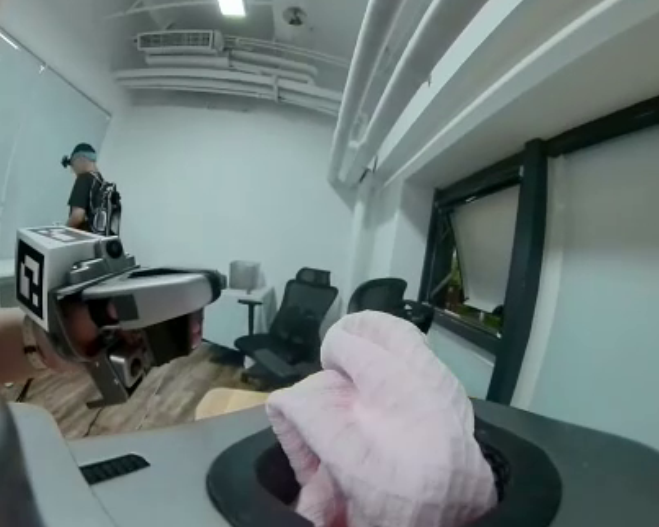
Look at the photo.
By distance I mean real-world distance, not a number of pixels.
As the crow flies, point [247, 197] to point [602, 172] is 9.4 feet.
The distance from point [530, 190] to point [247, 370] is 7.6 feet.
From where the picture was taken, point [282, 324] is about 7.4 feet away.
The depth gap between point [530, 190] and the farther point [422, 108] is 1.2 feet.
